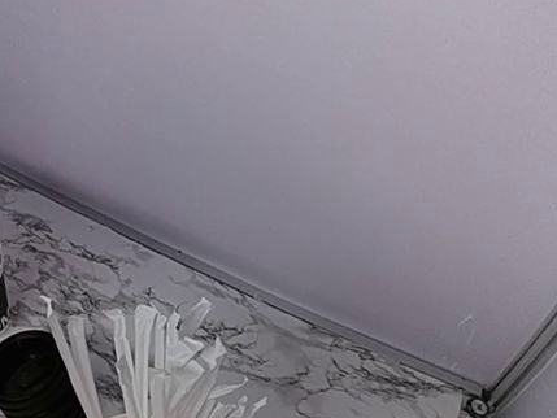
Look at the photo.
At what distance from the camera does the spot at [152, 291] appear? Tell me briefly. Roughly 23.8 in from the viewpoint.
Measure the spot at [131, 175] to the spot at [105, 388], straight line. Answer in a sentence. My estimate is 13.3 in.
I need to know if the spot at [101, 247] is closer than 43 in to the camera. yes
